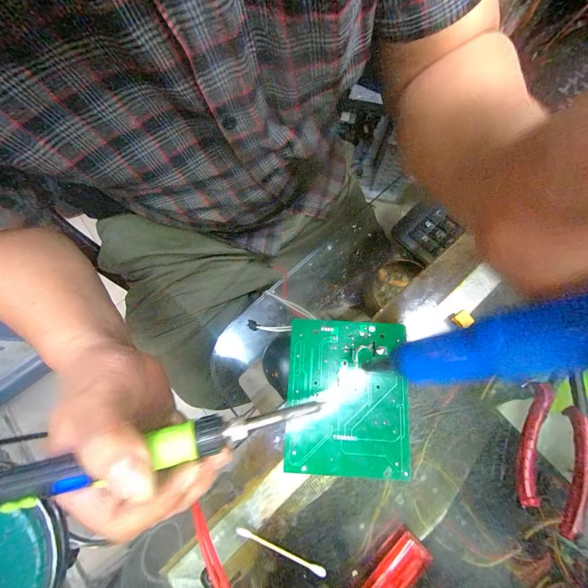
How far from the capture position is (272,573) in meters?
0.206

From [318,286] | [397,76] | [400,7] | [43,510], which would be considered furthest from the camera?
[43,510]

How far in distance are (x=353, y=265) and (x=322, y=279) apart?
0.047 metres

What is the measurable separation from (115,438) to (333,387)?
142 mm

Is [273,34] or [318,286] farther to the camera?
[318,286]

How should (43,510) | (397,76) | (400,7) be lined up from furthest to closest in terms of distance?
(43,510), (397,76), (400,7)

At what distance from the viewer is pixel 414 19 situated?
21.8cm

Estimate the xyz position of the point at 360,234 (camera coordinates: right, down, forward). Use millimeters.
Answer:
(94, -84, 400)

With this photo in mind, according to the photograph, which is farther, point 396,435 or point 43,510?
point 43,510

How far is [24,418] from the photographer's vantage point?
1130 millimetres

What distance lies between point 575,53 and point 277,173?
0.558 meters

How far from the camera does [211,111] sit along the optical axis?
0.241 meters

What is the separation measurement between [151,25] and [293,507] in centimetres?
35.6

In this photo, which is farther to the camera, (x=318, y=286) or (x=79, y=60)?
(x=318, y=286)

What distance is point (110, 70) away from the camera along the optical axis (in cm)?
20.8

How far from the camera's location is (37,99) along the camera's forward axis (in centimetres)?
20.5

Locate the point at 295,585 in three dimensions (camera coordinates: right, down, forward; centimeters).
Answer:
(0.1, 20.8, 20.2)

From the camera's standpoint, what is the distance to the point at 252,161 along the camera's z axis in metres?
0.317

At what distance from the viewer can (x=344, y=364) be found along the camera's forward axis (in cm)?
22.3

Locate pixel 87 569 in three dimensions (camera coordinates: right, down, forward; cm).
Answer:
(-69.7, 93.1, 95.8)

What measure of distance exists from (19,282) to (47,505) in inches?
19.09

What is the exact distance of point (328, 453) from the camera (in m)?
0.209

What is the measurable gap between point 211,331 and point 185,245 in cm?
14.8
